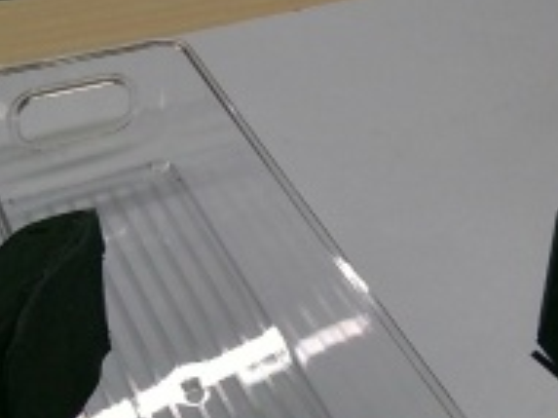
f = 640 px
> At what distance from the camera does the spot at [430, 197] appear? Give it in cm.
35.0 cm
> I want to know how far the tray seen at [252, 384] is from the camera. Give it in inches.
10.1 in
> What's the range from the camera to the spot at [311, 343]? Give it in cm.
27.5 cm
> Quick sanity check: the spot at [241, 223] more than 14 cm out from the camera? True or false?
True
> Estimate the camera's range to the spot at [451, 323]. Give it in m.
0.296 m
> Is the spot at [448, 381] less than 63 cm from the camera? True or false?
True
